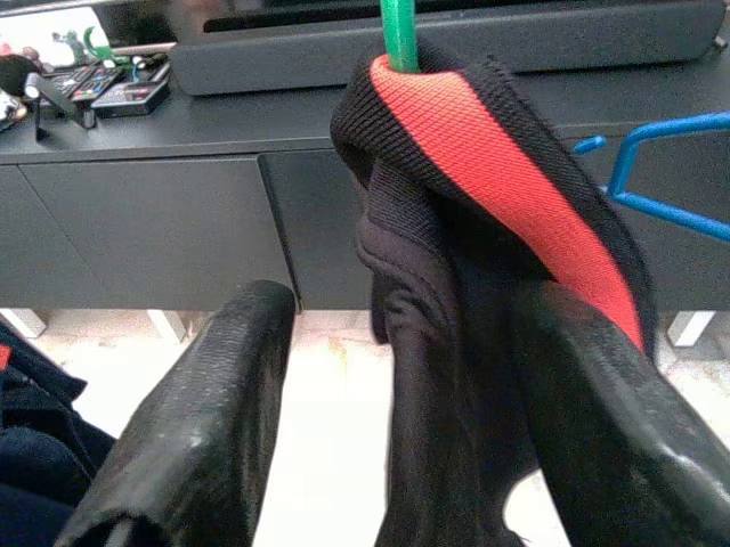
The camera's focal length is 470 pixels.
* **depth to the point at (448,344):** 9.0 centimetres.
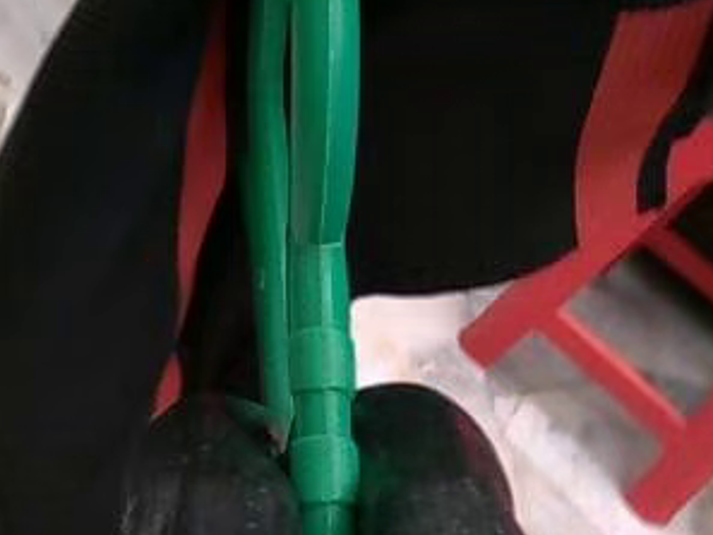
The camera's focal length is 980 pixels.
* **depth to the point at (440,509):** 6.8 centimetres.
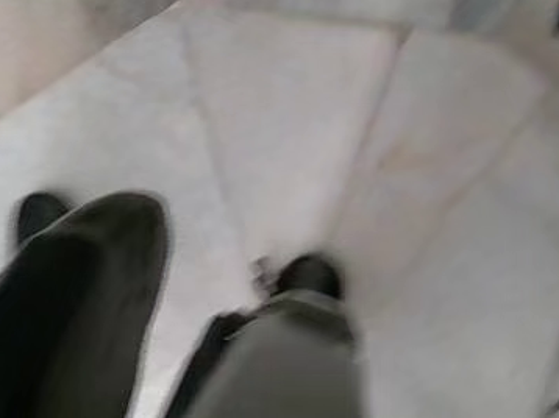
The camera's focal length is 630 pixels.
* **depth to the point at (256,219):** 65.1 centimetres.
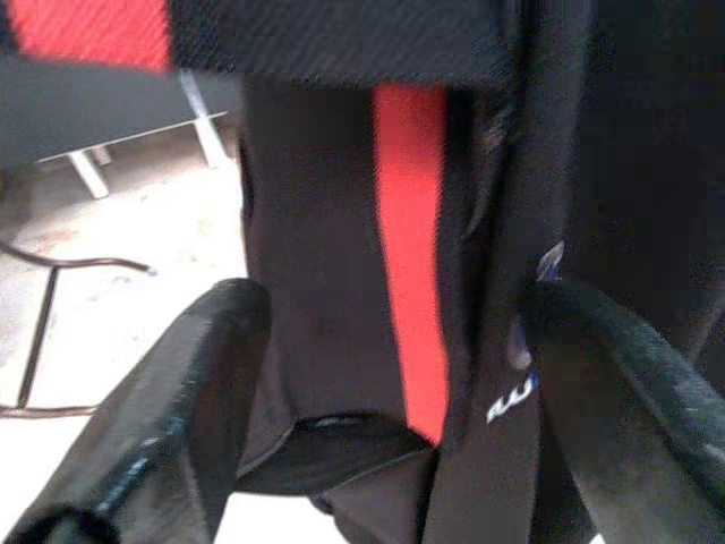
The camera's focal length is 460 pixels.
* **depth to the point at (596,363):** 7.2 centimetres.
